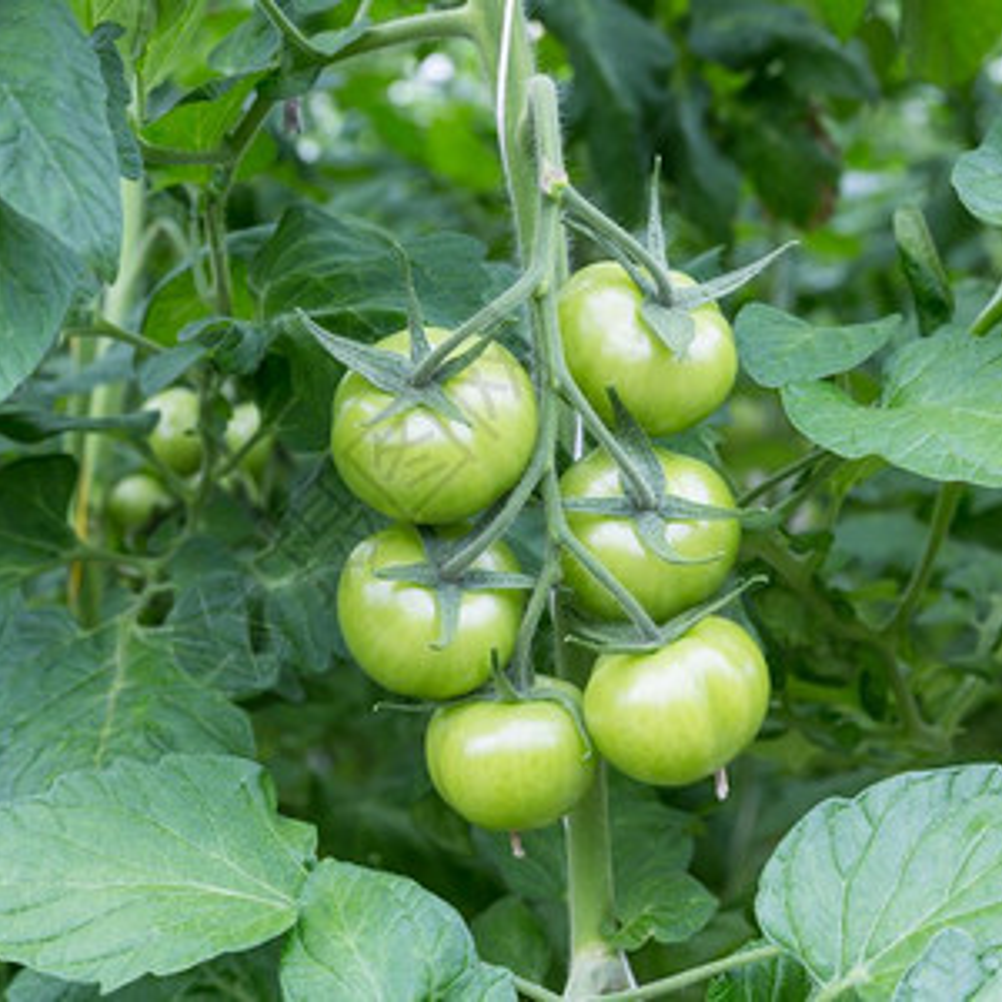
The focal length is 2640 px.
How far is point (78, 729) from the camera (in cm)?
86.1
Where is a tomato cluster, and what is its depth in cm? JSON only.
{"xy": [606, 532], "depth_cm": 74.9}
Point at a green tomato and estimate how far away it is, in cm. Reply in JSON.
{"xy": [432, 442], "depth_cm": 73.7}
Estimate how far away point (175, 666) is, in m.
0.903
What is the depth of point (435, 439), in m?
0.737
